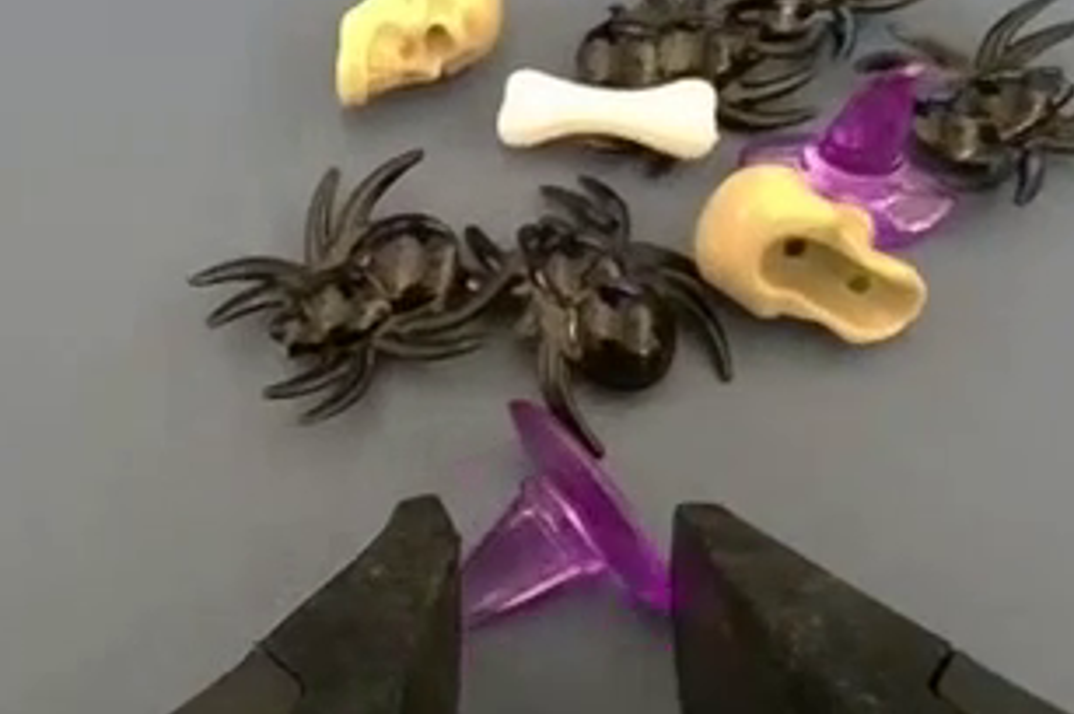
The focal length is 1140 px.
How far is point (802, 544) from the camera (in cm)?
11.3
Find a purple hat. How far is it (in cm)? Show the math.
Location: (557, 547)
Edge pixels: (552, 412), (566, 590)
Apparent size = sqrt((566 - 552)^2 + (590 - 412)^2) = 179 px
Physical size ≈ 1.8 cm
Distance from the camera = focal length * physical size / apparent size = 1140 * 1.8 / 179 = 11.5 cm
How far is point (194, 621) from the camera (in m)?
0.109
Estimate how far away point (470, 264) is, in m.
0.126
